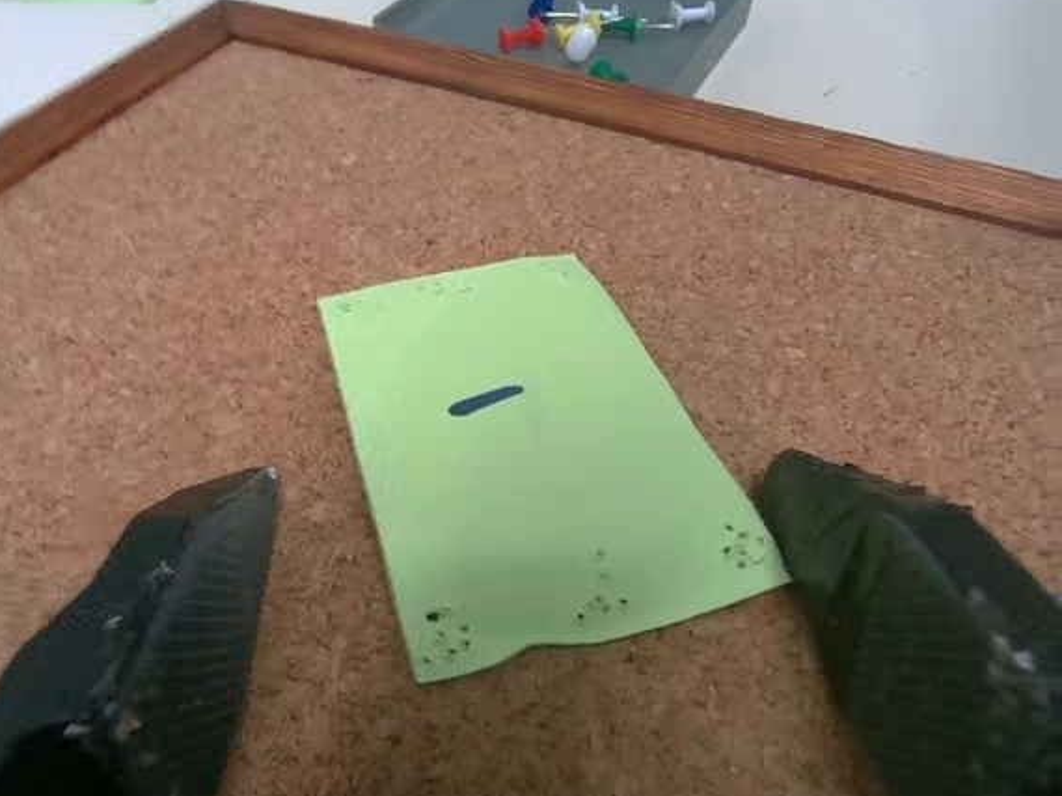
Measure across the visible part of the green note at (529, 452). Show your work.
Real span ~ 5.0 cm
Opposite edges: (369, 494), (685, 413)
Span in the image = sqrt((685 - 369)**2 + (494 - 413)**2) = 326 px
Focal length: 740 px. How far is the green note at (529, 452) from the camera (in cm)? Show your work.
Depth = focal length * real span / span in the image = 740 * 5.0 / 326 = 11.3 cm
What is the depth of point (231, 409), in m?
0.118
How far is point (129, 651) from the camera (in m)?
0.066
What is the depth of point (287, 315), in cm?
13.1
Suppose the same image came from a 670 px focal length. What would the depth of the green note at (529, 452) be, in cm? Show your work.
Depth = focal length * real span / span in the image = 670 * 5.0 / 326 = 10.3 cm
